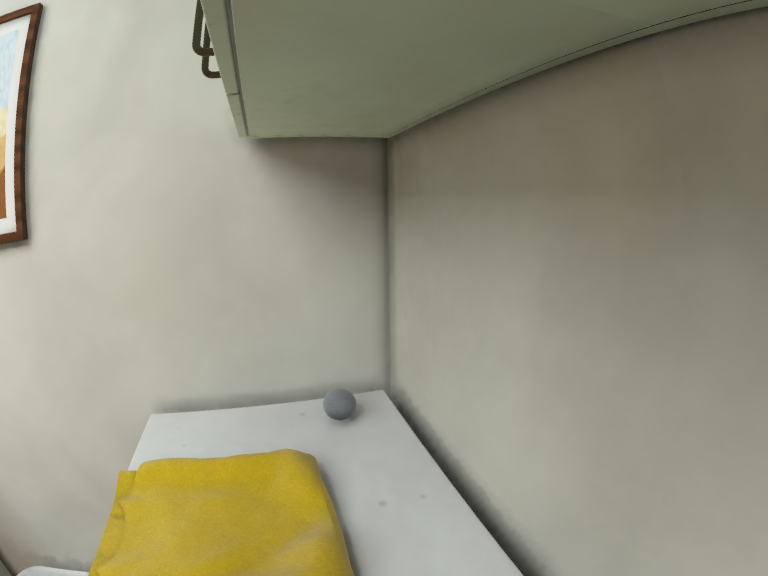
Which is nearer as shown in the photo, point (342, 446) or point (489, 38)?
point (489, 38)

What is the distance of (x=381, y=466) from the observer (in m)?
0.612

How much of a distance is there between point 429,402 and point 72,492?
1.017 meters

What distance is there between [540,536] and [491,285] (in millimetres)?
333

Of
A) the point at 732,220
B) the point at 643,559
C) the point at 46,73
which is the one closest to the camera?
the point at 732,220

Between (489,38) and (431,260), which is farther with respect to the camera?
(431,260)

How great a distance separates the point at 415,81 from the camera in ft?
1.316

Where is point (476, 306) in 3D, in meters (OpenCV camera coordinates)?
(0.128, 0.026, 0.528)

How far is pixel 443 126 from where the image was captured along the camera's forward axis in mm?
567

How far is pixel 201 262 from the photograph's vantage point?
2.479 feet

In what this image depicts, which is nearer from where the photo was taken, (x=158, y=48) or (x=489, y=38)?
(x=489, y=38)

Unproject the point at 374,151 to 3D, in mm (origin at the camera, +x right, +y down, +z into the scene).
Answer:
(-21, -300, 821)

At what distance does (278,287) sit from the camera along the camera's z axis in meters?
0.818

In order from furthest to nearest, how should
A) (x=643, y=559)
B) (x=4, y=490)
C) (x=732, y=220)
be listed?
(x=4, y=490) > (x=643, y=559) > (x=732, y=220)

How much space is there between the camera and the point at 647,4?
0.165 m

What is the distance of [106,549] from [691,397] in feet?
2.247

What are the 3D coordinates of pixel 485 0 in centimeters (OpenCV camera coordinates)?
(6.8, -19.3, 20.6)

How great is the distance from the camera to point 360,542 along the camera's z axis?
0.443 m

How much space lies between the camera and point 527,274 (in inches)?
16.30

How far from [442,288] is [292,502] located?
0.406 metres

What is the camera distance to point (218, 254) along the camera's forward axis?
2.507 feet

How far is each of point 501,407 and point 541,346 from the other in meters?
0.125

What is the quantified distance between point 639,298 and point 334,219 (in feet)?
2.160
